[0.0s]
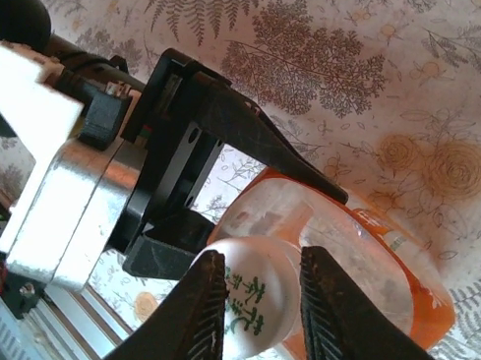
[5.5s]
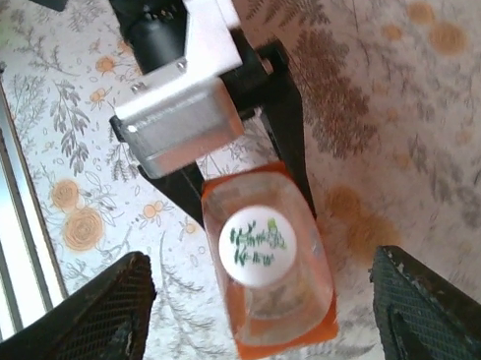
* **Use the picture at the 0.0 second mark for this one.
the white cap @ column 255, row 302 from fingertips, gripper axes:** Left by 0.2cm, down by 0.7cm and back by 0.5cm
